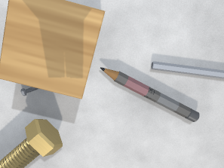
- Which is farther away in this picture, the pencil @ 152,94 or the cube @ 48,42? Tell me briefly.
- The pencil is deeper.
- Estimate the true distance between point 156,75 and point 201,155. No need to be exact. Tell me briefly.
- I get 10 cm.
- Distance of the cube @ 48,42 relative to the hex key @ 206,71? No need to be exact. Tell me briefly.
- About 14 cm, straight-line.
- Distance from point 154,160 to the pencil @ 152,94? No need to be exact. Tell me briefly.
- Best guess: 7 cm.
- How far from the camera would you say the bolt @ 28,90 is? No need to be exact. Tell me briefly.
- Maybe 21 cm.
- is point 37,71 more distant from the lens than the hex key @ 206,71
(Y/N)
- N.
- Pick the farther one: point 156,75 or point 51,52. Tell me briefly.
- Looks like point 156,75.
